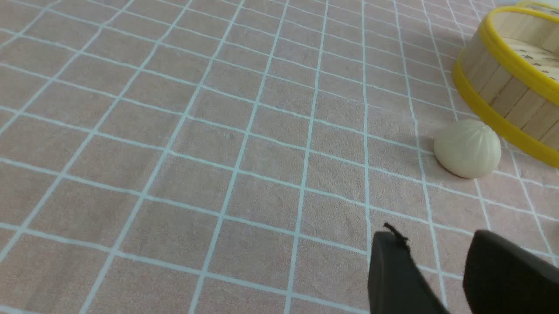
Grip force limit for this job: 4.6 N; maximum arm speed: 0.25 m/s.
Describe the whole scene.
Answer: A brownish-pink surface with a grid of pale lines fills most of the view. On the right, a small off-white rounded object sits beside a round, light-coloured basket with yellow bands, which is cut off by the edge of the photo. The dark fingers of a gripper reach in from the bottom right.
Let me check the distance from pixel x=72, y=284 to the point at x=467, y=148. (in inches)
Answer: 11.1
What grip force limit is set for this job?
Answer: The grip force limit is 4.6 N.
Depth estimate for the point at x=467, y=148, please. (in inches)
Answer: 12.3
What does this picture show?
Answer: A checked surface with a small whitish rounded object near a yellow-rimmed basket, and dark gripper fingers at the bottom edge.
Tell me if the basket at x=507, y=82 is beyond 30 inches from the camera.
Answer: Nope
